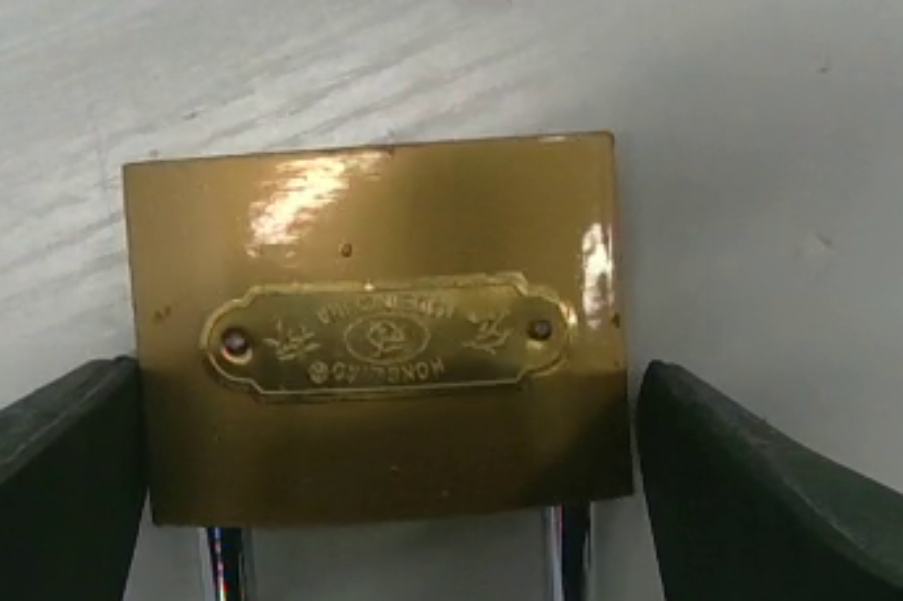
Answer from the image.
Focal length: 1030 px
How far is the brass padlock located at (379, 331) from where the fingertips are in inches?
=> Roughly 0.5 inches
